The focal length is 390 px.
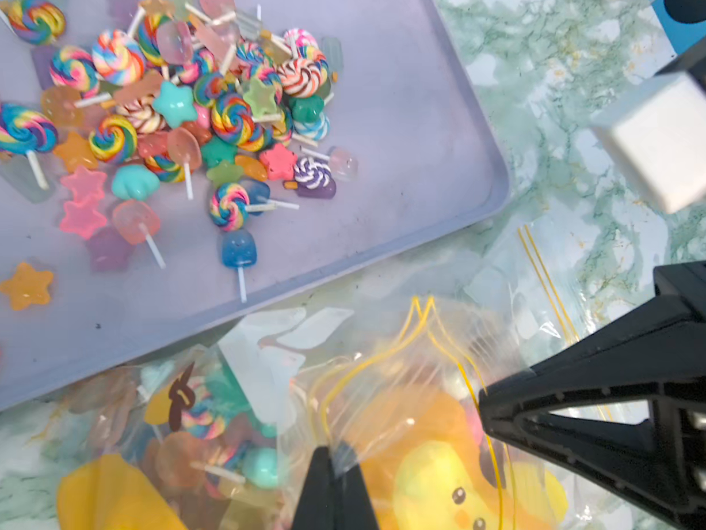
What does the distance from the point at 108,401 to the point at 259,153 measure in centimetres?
15.9

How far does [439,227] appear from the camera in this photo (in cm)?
28.9

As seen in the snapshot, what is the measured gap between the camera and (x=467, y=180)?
312mm

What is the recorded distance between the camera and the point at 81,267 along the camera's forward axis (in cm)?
19.7

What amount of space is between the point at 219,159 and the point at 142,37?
71 millimetres

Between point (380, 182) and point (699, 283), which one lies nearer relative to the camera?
point (699, 283)

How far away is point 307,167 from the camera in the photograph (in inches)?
10.01

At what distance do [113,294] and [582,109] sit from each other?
0.43m

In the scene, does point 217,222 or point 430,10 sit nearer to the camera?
point 217,222

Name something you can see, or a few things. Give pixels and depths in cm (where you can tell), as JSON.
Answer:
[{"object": "tray", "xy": [382, 133], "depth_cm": 29.1}, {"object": "bag", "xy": [412, 391]}]

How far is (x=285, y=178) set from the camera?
0.25 m

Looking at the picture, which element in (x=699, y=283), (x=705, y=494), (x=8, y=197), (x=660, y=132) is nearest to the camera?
(x=660, y=132)

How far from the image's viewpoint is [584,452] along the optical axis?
0.510ft

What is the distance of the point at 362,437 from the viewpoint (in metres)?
0.19

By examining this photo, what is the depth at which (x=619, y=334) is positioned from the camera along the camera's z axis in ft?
0.49

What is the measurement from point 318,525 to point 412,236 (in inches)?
9.00

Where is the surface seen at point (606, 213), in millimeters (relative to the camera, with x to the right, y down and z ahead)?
(230, -45, 372)

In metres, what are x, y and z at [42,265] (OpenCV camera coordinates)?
(-0.162, 0.000, 0.190)
